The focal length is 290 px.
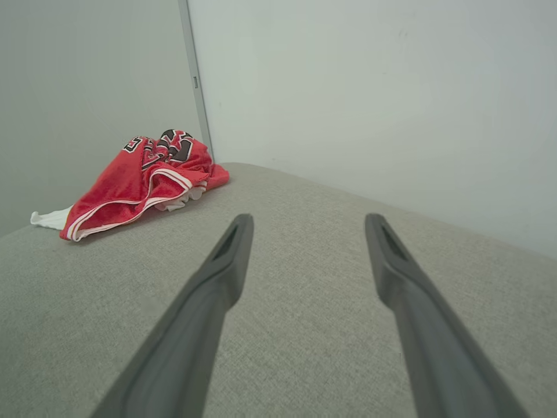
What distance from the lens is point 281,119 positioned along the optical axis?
784mm

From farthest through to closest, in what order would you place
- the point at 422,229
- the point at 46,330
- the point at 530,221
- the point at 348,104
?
the point at 348,104
the point at 530,221
the point at 422,229
the point at 46,330

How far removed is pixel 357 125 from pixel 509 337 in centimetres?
50.8

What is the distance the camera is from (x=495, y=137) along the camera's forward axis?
43.7 cm

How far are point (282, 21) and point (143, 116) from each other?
1.726 feet

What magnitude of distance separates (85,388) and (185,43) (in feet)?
3.260

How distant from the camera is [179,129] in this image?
1.004 meters

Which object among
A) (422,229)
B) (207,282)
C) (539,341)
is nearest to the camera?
(207,282)

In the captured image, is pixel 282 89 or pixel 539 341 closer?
pixel 539 341

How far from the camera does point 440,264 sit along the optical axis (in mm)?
287

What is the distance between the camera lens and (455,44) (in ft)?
1.423

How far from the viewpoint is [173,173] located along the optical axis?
430 millimetres

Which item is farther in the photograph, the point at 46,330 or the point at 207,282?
the point at 46,330

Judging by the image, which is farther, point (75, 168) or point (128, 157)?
point (75, 168)

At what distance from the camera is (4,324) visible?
11.01 inches

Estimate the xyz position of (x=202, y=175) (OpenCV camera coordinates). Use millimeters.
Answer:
(-119, -53, 462)

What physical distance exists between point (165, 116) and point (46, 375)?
87.6cm

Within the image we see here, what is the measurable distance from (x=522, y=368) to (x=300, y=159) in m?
0.664

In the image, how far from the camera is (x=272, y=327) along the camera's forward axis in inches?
9.21

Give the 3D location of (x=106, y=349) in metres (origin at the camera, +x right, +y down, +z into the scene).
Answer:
(-0.138, 0.113, 0.238)

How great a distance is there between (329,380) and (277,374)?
3.7 centimetres

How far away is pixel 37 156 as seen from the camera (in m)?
0.775

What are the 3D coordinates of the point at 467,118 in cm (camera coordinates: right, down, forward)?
(33.0, -15.9, 45.8)
